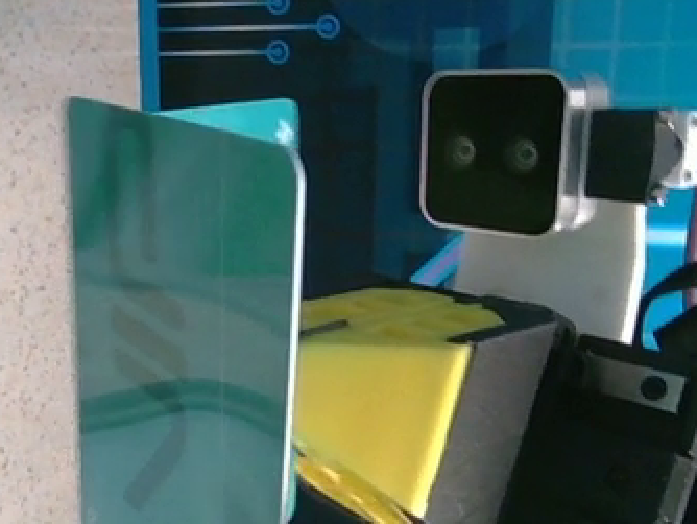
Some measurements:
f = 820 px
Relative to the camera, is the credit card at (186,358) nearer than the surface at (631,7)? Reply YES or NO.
YES.

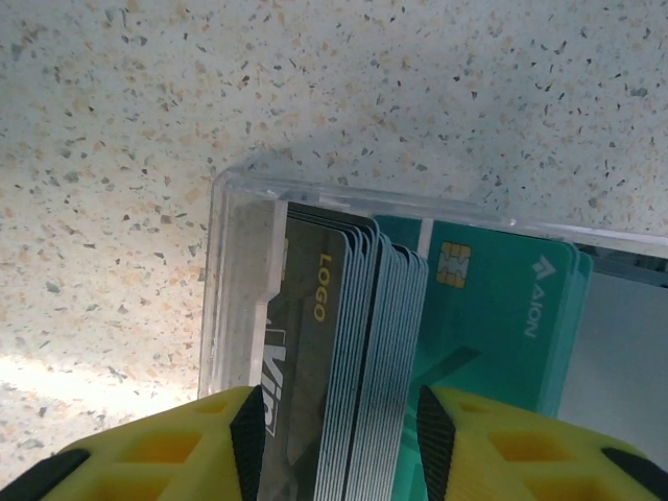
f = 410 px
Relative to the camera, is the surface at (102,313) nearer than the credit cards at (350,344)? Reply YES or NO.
NO.

